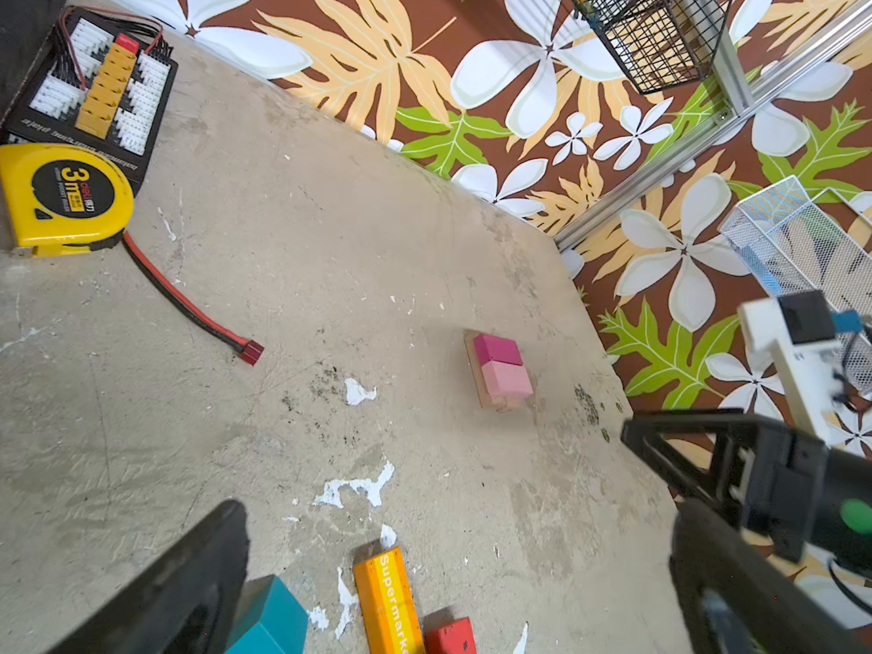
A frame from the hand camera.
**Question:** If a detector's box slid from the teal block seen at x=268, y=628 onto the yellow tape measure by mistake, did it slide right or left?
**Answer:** Left

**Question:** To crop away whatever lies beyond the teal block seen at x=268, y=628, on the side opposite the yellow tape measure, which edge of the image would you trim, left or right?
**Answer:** Right

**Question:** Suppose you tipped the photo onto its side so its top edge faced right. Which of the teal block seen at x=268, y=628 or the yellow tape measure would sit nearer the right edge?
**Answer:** The yellow tape measure

